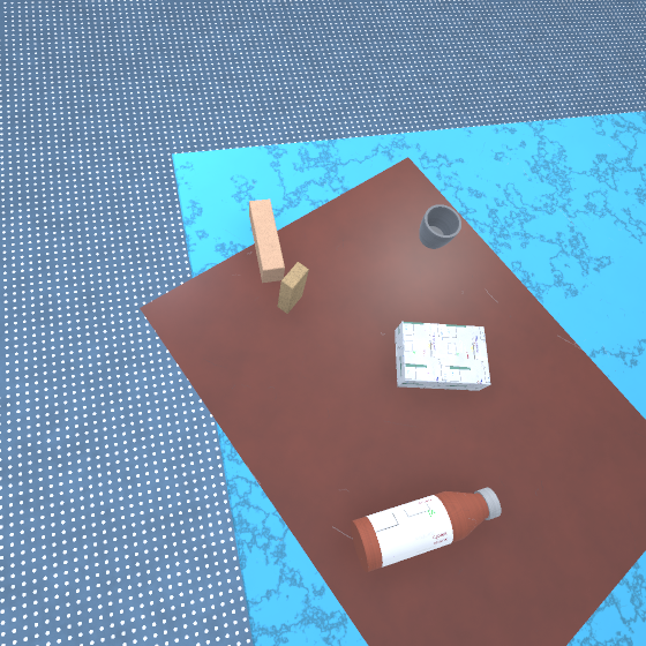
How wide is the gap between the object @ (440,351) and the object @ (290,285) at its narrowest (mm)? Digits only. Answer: 121
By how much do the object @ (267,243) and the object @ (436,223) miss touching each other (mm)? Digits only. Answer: 187
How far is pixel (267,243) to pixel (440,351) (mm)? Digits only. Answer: 238
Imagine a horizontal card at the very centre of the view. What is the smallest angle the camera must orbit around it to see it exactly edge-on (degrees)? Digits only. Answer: 67
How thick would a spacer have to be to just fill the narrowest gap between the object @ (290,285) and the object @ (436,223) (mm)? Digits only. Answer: 176
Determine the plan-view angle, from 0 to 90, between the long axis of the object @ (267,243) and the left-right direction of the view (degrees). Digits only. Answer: 77
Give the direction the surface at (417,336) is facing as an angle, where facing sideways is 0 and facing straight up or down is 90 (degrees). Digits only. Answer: 90
